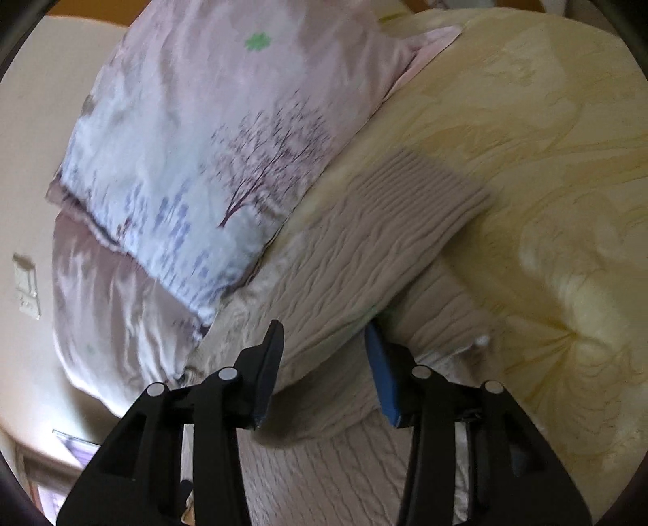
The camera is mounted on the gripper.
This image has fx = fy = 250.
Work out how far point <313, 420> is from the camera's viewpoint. 13.1cm
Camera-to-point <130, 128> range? 17.6cm
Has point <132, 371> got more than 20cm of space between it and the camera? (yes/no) yes
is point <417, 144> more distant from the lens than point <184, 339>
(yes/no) no
